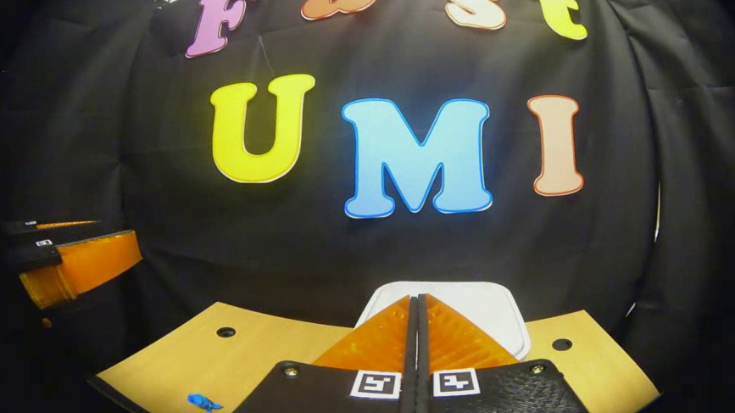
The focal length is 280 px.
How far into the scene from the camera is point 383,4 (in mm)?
519

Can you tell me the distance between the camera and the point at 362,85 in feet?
1.837

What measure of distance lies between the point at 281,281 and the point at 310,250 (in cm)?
13.9

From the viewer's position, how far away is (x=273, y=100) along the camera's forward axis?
23.12 inches

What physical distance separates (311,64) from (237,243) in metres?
0.541

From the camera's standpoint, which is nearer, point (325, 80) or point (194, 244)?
point (325, 80)

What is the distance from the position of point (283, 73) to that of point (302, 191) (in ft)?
1.094

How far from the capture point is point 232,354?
46.1cm

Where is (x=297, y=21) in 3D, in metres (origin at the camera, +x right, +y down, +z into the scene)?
(-0.222, -0.545, 0.551)

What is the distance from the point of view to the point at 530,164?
21.74 inches

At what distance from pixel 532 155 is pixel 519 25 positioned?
41.9 centimetres

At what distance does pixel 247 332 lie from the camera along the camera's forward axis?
0.555 m

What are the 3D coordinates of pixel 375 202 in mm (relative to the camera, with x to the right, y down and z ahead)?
(16, -10, 592)

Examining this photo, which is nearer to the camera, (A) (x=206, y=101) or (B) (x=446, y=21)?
(B) (x=446, y=21)

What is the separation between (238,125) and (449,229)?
587 mm

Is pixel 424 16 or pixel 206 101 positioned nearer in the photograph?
pixel 424 16

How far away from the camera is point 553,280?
58.6 centimetres

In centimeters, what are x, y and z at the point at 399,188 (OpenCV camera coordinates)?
(6.9, -4.3, 58.1)

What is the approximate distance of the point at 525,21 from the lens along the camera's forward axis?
1.568ft

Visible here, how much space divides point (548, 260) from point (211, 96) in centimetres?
103.8

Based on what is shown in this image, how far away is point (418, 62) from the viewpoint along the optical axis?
0.537 meters
